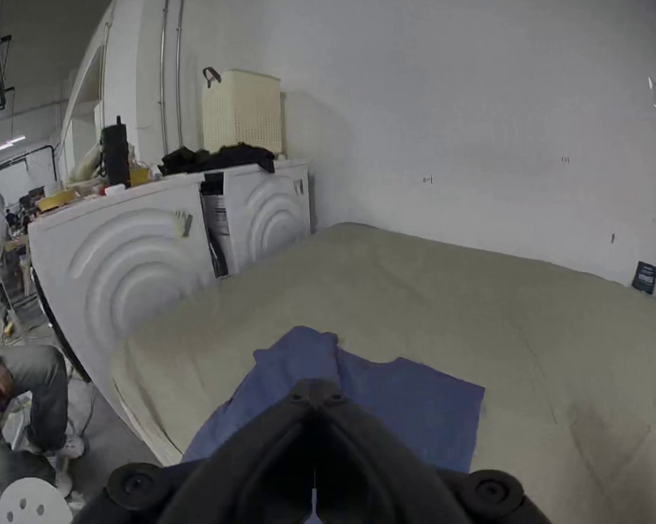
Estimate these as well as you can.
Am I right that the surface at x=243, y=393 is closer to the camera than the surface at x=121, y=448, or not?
Yes
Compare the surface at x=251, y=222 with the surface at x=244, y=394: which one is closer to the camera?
The surface at x=244, y=394 is nearer the lens.
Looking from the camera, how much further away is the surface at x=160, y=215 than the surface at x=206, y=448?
35.5 cm behind.
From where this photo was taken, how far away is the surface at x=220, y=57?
The depth is 139.8 cm.
